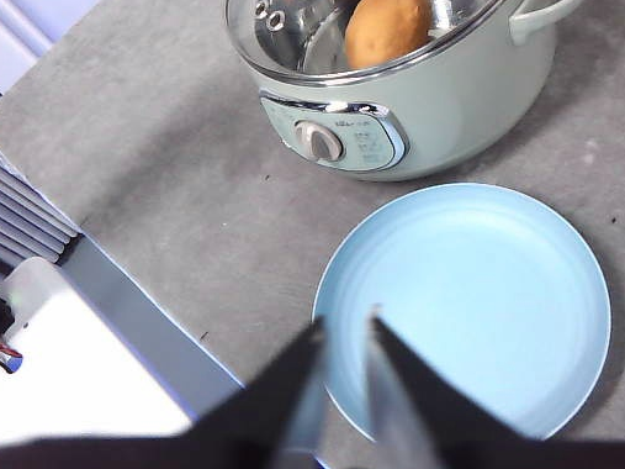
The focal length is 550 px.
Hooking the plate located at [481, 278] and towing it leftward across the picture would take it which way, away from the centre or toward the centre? toward the centre
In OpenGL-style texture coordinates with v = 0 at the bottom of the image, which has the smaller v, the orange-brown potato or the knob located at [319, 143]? the knob
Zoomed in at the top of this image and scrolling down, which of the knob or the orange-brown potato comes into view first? the orange-brown potato
